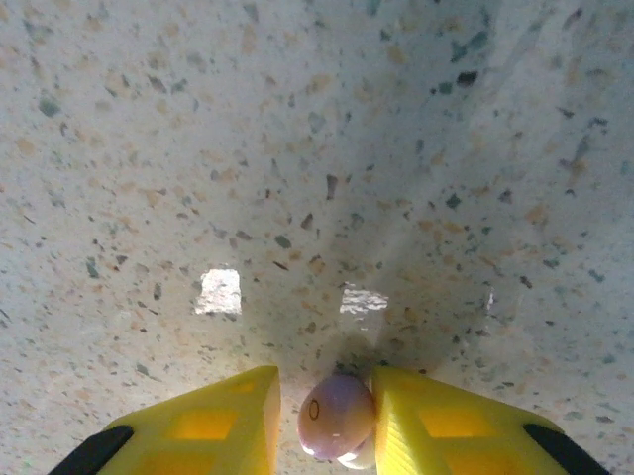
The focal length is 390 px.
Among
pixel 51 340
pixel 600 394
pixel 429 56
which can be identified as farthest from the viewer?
pixel 51 340

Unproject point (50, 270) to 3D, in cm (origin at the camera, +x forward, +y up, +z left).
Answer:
(9.2, -0.7, 6.4)

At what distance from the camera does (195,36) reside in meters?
0.062

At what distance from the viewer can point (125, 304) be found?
9.3 cm

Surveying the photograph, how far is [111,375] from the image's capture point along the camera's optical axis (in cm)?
10.7

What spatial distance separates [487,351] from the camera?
83 millimetres

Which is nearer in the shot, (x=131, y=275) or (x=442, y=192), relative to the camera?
(x=442, y=192)

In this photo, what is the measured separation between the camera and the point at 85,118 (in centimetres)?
7.2

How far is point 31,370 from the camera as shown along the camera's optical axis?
0.367ft

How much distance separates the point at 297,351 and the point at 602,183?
6.9cm

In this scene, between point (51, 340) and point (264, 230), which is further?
point (51, 340)

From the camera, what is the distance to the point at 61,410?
11.9 centimetres

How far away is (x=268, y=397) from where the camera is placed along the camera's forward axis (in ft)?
0.254

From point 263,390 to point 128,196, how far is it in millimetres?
48

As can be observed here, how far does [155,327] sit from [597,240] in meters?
0.096

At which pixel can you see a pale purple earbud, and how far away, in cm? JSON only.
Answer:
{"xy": [337, 414], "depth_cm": 8.1}

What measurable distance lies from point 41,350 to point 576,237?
0.133 meters

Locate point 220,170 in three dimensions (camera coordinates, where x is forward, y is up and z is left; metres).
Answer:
(0.073, 0.013, 0.018)
